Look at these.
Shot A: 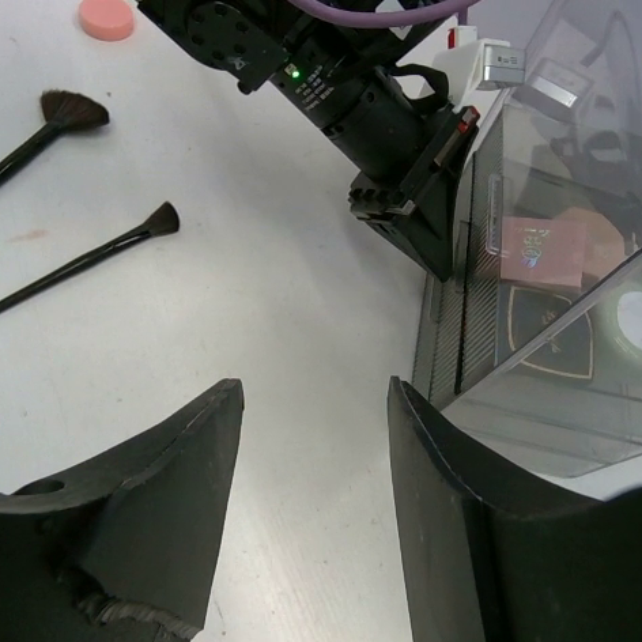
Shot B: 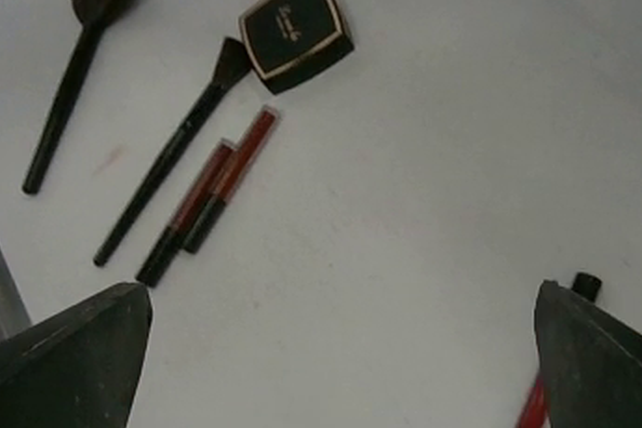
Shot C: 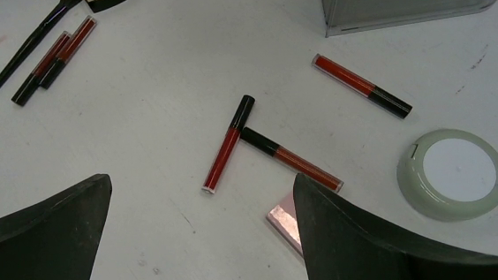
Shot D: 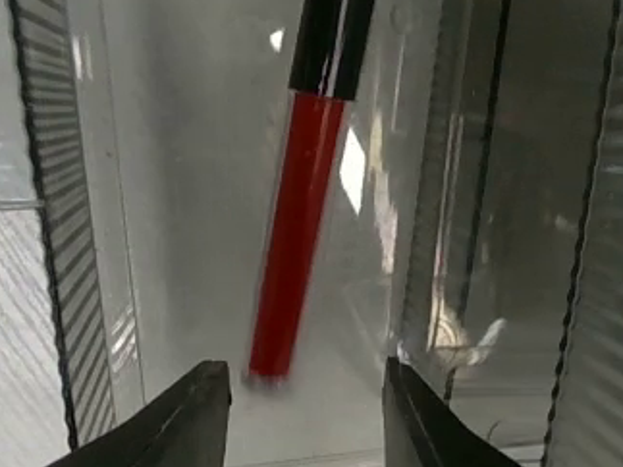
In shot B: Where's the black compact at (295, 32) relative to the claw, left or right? left
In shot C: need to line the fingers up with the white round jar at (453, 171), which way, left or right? right
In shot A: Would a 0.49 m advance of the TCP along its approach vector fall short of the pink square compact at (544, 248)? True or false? False
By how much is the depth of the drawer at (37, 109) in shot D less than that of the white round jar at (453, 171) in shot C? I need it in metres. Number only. 0.141
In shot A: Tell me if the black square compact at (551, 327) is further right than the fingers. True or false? True
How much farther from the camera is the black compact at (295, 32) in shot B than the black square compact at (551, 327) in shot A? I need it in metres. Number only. 0.208
